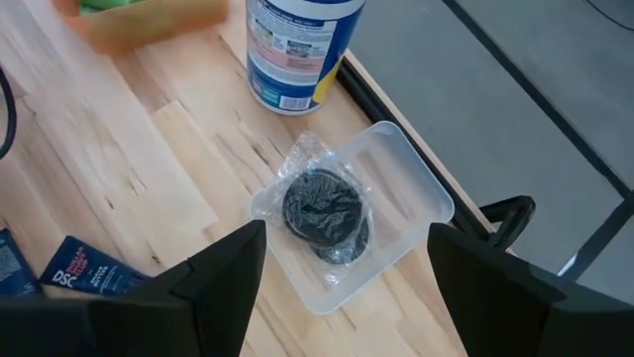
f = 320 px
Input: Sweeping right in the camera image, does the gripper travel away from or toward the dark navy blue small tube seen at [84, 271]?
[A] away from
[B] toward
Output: A
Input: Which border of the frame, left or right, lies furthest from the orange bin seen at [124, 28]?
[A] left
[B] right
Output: B
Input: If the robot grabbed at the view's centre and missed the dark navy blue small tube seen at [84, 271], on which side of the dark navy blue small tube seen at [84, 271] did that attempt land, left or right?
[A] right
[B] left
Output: A
